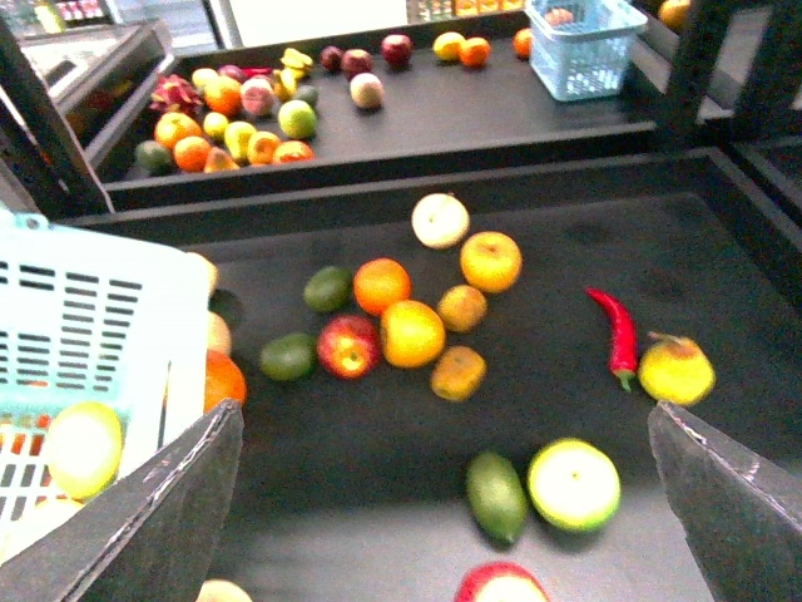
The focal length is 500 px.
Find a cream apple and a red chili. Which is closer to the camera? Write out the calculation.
Cream apple: pixel (439, 220), depth: about 78.3 cm
Red chili: pixel (622, 335), depth: about 62.3 cm
Depths: 62.3 < 78.3
Answer: red chili
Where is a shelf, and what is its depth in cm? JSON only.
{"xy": [752, 289], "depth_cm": 68.8}
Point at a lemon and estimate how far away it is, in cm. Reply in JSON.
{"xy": [82, 447], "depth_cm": 41.9}
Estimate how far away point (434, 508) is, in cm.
51.7
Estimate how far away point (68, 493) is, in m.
0.43
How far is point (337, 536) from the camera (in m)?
0.51
